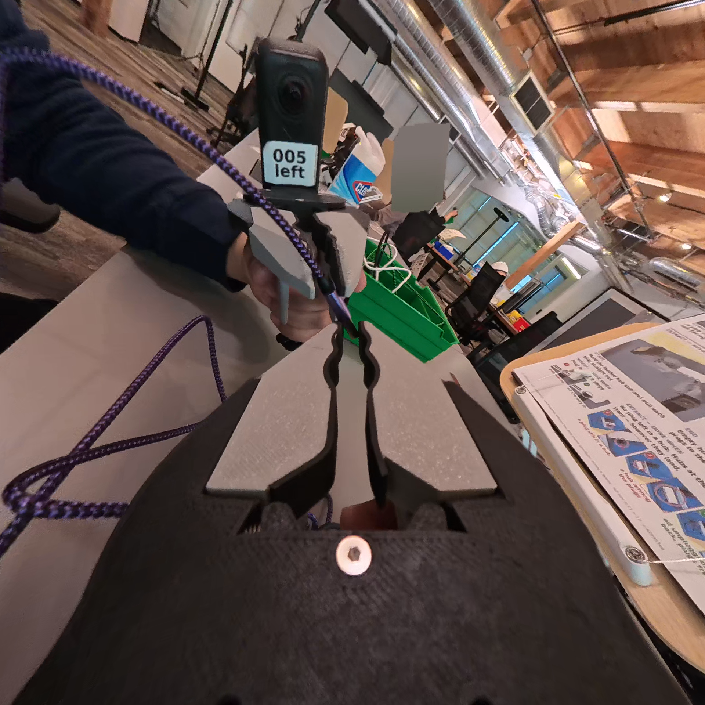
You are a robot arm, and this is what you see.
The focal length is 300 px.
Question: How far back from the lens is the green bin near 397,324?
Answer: 0.424 m

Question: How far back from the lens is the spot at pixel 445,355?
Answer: 0.736 m

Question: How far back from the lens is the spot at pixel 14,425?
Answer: 0.149 m

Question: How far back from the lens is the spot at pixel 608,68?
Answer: 3.543 m

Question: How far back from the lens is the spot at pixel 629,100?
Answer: 3.144 m

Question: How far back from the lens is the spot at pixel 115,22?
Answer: 3.927 m

